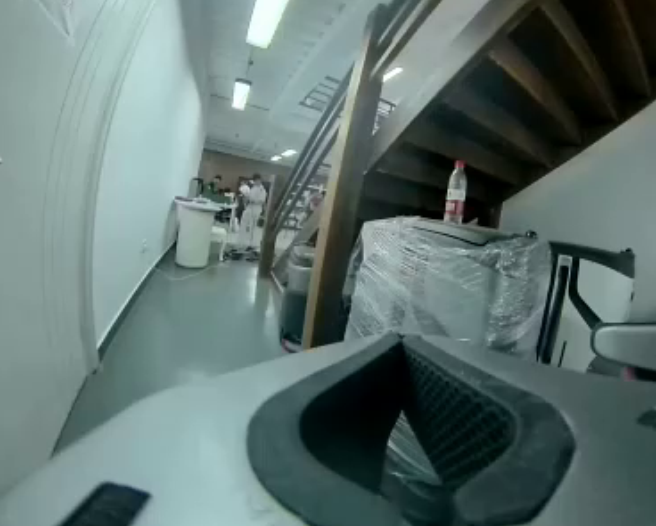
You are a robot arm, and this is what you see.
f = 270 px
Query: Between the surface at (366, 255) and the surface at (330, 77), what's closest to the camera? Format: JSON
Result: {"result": "surface at (366, 255)"}
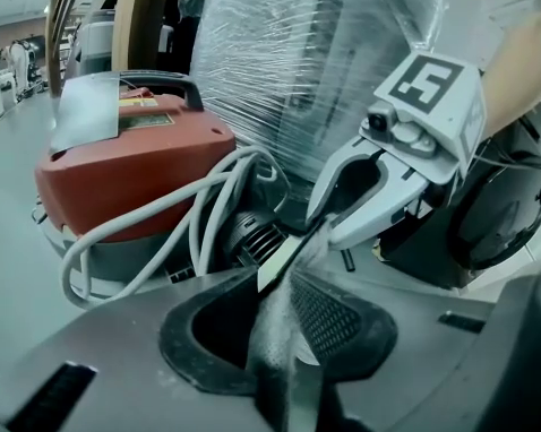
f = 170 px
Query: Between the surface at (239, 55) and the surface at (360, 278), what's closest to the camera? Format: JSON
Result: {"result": "surface at (239, 55)"}
